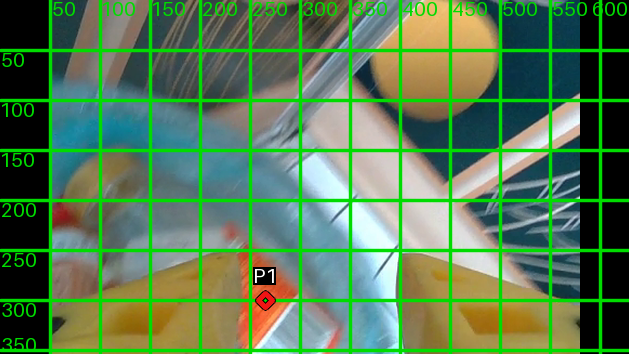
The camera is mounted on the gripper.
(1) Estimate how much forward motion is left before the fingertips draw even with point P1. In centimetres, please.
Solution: 6.6 cm
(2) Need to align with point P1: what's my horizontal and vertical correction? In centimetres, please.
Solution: 2.2 cm to the left, 8.6 cm down
